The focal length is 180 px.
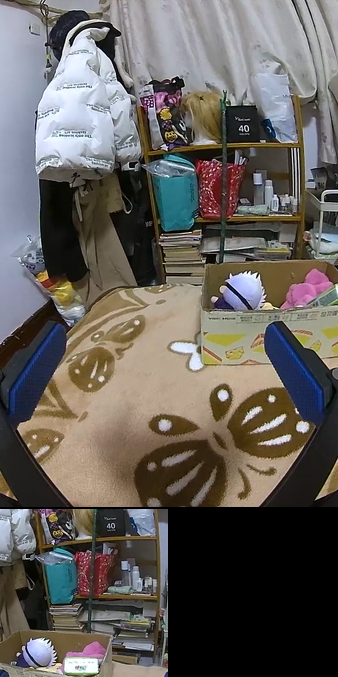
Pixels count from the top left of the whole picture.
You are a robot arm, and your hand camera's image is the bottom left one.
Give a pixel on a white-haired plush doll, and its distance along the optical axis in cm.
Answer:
[39,651], 39.9 cm

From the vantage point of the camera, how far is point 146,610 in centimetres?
105.4

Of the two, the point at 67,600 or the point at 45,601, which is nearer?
the point at 67,600

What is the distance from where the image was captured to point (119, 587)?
105.2 centimetres

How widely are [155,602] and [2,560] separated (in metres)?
0.869

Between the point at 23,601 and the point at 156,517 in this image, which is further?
the point at 23,601

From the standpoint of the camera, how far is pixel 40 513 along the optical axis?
3.332 feet

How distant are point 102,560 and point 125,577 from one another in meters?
0.185

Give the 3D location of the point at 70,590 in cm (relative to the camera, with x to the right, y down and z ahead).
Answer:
(-8.0, -1.6, 107.8)

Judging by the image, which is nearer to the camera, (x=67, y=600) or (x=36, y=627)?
(x=67, y=600)

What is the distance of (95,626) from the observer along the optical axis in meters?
1.125

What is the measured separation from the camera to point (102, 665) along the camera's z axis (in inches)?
11.51

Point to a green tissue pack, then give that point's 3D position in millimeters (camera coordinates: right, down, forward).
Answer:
[82, 666], at (-3, 112, 264)

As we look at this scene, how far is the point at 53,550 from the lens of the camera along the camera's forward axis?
3.521 feet

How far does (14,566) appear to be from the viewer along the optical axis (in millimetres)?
1144

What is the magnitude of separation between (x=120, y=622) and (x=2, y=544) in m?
0.795

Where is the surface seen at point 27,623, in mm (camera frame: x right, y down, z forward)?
(-374, 192, 1163)

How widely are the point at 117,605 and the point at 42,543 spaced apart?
59.7 centimetres

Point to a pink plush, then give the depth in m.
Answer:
(92,650), 0.362 m

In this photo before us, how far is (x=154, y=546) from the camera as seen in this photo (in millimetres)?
1114
